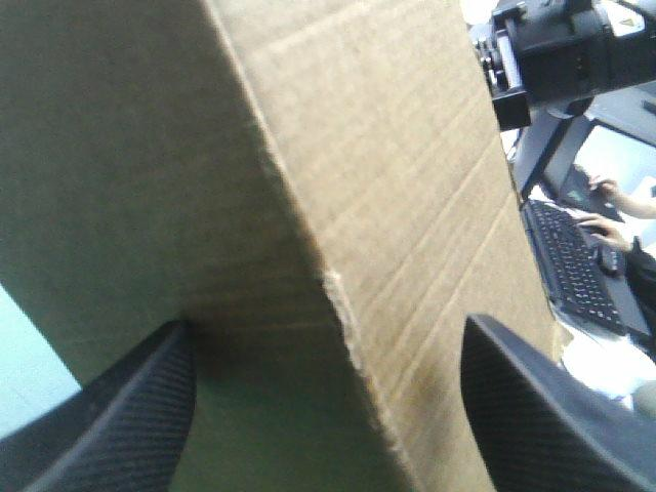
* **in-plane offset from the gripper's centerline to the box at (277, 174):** Left 10 millimetres / up 48 millimetres
